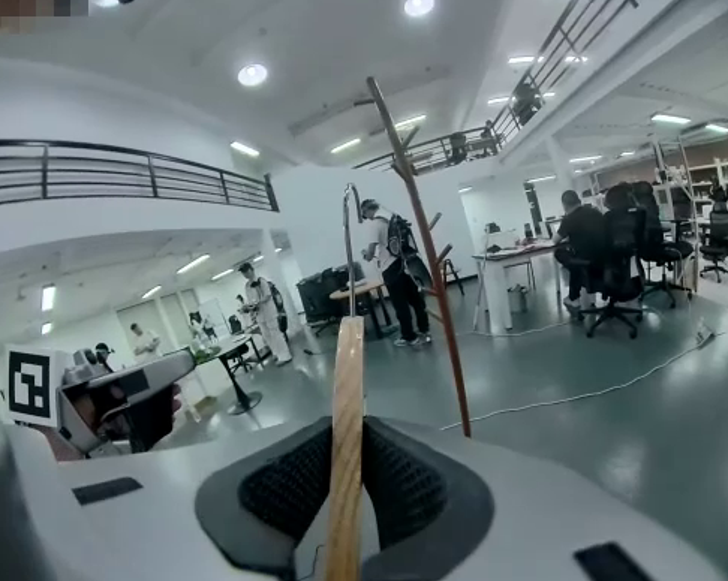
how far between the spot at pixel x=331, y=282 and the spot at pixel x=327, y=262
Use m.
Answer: about 0.87 metres
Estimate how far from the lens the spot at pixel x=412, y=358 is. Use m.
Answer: about 2.37 metres
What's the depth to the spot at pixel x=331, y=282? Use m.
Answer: about 4.50 metres
